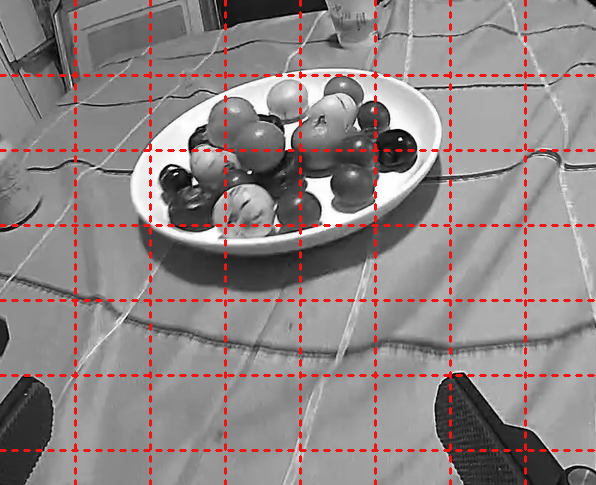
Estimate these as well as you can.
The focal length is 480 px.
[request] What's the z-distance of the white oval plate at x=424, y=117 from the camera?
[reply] 37.8 cm
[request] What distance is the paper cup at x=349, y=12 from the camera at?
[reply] 56.4 cm
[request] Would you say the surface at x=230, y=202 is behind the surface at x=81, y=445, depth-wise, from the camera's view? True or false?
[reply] true
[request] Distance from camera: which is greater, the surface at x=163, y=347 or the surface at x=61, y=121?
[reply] the surface at x=61, y=121
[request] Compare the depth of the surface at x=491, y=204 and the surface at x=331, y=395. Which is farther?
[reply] the surface at x=491, y=204
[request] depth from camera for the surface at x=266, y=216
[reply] 31.8 cm
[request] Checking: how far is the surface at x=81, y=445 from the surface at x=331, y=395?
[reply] 14.9 cm
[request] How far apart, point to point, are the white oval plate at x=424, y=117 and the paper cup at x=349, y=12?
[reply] 26.8 cm
